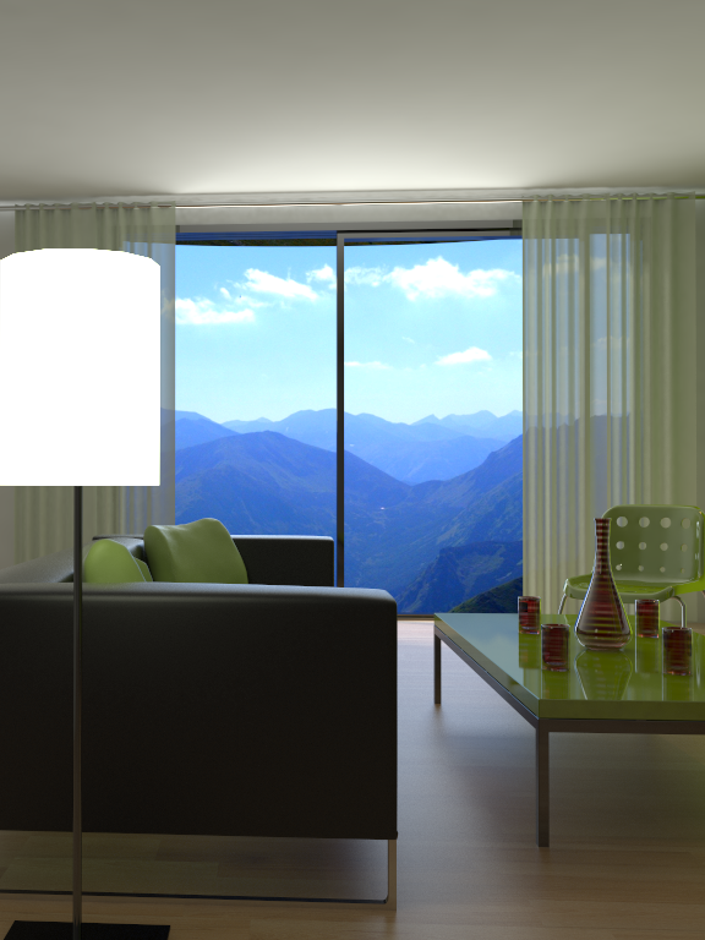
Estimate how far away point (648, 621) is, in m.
3.551
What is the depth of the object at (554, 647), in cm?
295.2
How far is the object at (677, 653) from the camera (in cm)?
289.3
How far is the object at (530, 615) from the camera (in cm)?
367.1
